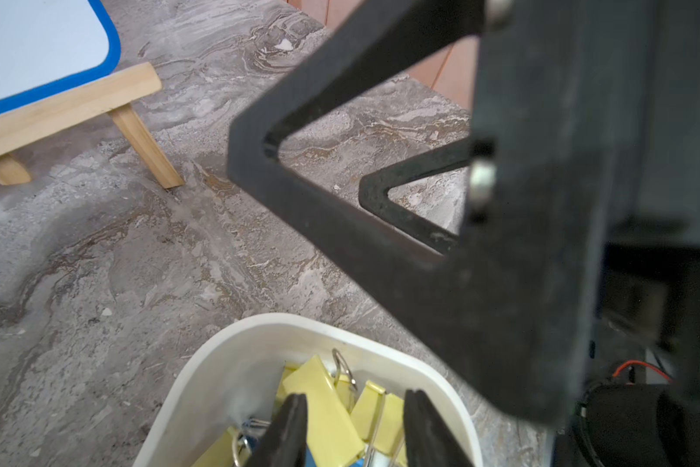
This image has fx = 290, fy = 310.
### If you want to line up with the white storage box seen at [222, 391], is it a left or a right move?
left

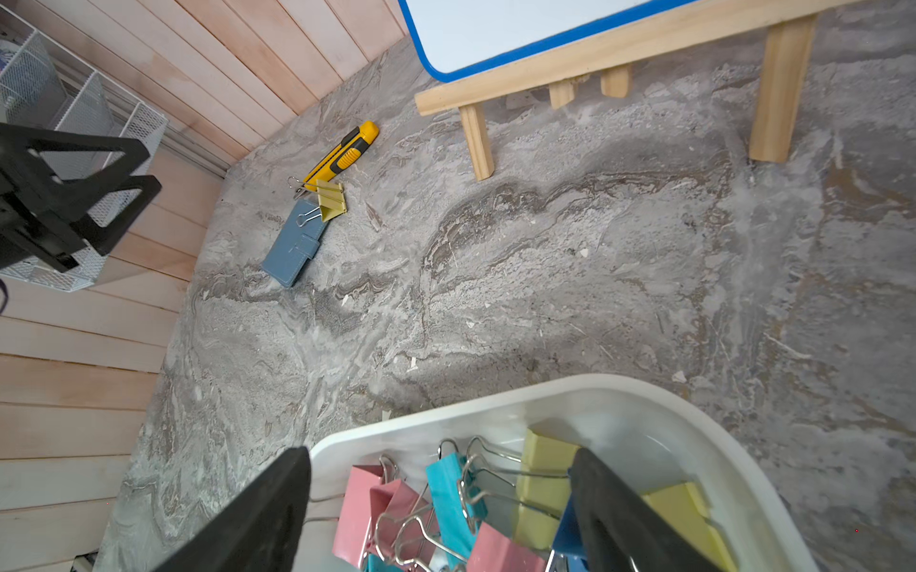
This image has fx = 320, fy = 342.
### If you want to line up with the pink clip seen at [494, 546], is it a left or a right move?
right

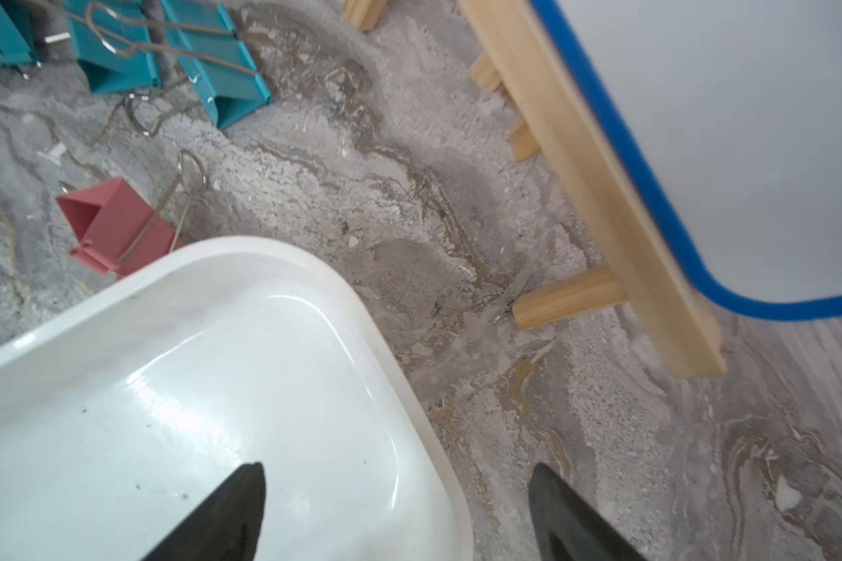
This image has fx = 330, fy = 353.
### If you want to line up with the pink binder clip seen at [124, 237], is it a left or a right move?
left

